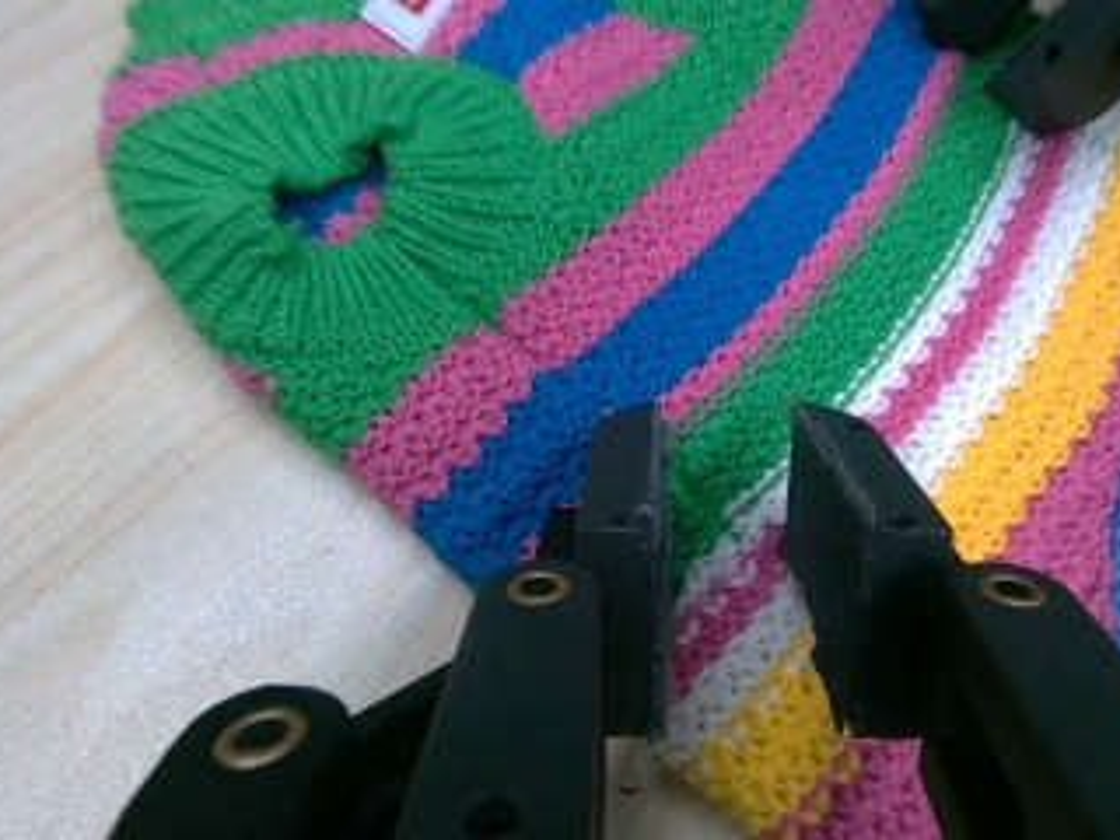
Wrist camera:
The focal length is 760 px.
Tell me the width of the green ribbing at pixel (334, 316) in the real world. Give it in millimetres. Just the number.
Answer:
57
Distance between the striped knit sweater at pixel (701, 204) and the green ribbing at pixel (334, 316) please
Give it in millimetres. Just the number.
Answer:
57
